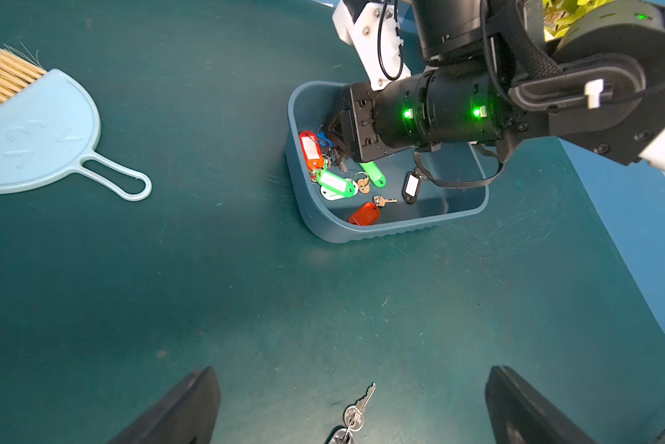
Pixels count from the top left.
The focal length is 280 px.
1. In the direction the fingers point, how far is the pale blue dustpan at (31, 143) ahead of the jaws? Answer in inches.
about 6.2 inches
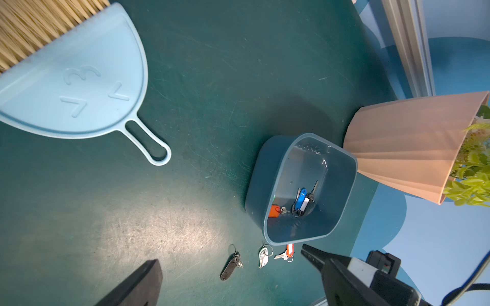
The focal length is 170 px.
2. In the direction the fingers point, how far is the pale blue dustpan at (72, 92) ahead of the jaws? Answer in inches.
about 3.4 inches
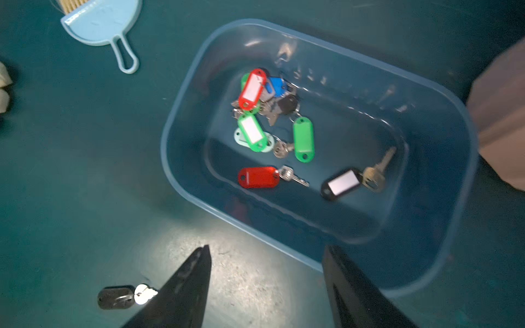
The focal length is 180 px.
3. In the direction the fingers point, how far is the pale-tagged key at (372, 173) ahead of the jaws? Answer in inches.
about 4.6 inches
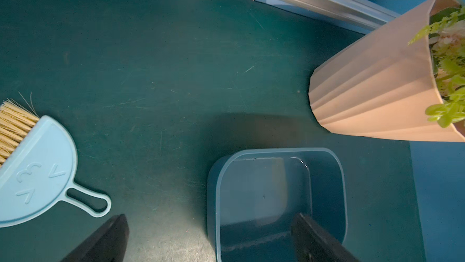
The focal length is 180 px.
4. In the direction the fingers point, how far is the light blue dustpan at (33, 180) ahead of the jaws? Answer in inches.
about 3.4 inches
